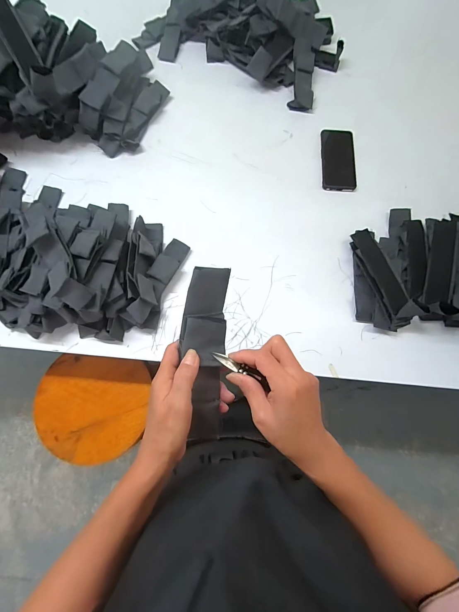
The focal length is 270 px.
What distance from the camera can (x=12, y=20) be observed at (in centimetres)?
50.7

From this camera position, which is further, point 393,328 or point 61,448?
point 61,448

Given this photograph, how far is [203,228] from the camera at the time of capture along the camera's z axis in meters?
0.615

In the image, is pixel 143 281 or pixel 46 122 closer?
pixel 143 281

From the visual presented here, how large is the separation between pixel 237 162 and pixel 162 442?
0.634 meters

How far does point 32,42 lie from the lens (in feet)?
1.745

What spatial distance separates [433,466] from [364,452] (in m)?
0.285

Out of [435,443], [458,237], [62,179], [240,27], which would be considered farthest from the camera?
[435,443]

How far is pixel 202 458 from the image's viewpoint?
0.391 metres

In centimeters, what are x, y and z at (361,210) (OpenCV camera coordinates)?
(29.8, -21.4, 61.6)

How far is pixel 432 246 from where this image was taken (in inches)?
22.76

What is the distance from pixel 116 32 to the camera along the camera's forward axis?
2.836ft

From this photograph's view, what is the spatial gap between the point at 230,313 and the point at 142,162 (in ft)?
1.416

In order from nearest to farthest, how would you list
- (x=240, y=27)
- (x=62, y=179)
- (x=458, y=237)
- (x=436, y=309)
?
(x=436, y=309) < (x=458, y=237) < (x=62, y=179) < (x=240, y=27)

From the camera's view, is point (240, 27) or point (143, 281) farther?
point (240, 27)

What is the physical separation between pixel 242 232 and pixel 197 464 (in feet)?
1.506

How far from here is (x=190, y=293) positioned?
263 mm

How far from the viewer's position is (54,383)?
2.220 ft

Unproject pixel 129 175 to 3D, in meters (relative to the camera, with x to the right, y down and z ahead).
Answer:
(-0.239, -0.311, 0.652)

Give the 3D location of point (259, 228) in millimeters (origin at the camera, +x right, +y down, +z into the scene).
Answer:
(68, -175, 617)

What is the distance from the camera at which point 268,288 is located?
576mm

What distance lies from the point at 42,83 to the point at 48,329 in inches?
18.24

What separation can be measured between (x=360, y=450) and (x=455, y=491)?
1.384 feet
